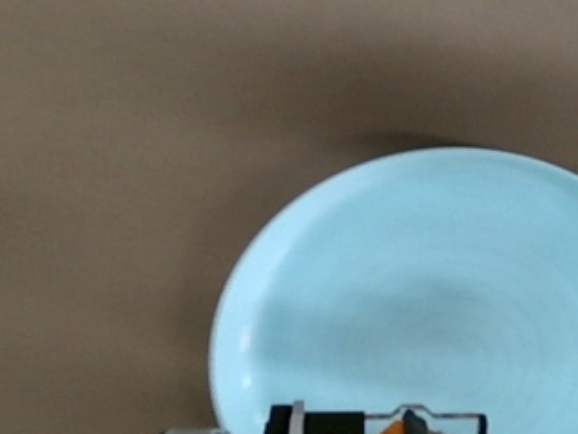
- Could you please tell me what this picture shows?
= The picture shows a light blue plate on a plain brown surface, with part of a gripper visible at the bottom edge.
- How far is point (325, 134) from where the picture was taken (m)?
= 0.260
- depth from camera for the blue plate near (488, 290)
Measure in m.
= 0.266
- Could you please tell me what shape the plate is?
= The plate is round.
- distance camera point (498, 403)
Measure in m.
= 0.278
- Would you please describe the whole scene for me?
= A glossy, light blue plate rests on a plain brown surface and extends past the right side of the view. Part of a gripper, with black, grey and orange areas, shows at the bottom edge. Soft shadows fall across the surface around the plate.
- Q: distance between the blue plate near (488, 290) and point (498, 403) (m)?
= 0.048
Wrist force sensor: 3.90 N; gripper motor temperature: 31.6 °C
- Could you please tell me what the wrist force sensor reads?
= The wrist force sensor reads 3.90 N.
